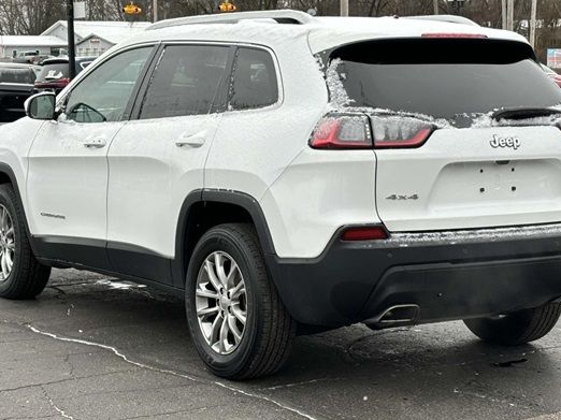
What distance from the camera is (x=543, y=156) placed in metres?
5.18

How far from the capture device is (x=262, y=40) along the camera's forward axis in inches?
213

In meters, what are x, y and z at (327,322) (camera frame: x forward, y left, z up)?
(4.91, -0.21, -0.52)

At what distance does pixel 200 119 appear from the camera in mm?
5610

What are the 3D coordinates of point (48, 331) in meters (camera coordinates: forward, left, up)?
(6.43, 1.38, -0.72)

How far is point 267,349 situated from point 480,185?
1.28 metres

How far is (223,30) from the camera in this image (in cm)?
576

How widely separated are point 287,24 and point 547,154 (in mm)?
1444

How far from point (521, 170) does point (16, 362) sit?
2.79 meters

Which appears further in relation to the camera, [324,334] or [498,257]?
[324,334]

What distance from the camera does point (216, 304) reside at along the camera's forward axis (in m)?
5.46

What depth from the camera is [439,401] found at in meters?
5.05

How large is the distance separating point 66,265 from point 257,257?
6.93ft

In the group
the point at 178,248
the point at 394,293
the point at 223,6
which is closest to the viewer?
the point at 394,293

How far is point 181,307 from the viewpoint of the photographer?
7.14 metres

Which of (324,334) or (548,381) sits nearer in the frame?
(548,381)

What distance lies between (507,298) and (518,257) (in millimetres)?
198

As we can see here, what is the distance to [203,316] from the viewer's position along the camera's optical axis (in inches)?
218

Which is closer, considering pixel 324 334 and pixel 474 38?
pixel 474 38

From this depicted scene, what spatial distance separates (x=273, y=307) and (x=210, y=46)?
1.58 m

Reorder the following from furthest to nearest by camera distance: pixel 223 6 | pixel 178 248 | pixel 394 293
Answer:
pixel 223 6
pixel 178 248
pixel 394 293

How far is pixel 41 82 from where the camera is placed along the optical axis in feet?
84.5

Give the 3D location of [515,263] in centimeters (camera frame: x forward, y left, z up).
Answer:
(501, -110, -25)
